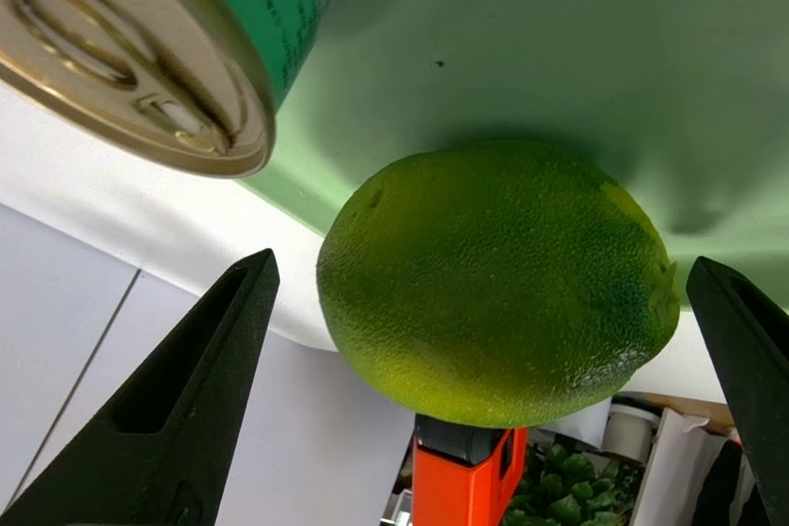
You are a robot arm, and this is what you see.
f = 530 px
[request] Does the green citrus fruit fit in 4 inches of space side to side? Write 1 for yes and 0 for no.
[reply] 1
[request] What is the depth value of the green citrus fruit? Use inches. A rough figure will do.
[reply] 4 inches.
